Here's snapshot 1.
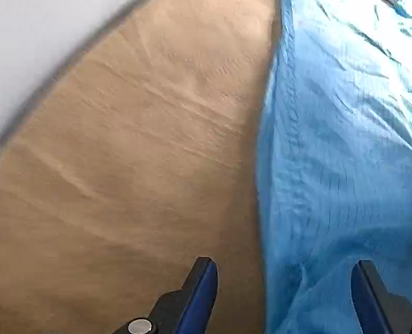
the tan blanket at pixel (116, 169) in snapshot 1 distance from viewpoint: 15.7 cm
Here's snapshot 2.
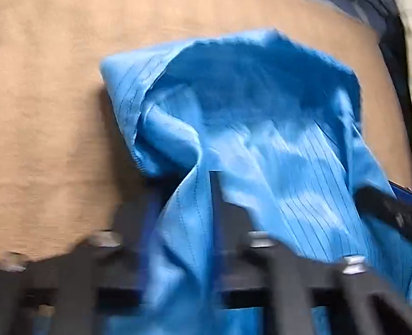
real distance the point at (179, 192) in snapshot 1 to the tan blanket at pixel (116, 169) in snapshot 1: 3.4 cm
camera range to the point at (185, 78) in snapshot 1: 20.5 cm
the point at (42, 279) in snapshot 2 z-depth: 6.5 cm
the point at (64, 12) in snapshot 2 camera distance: 10.7 cm
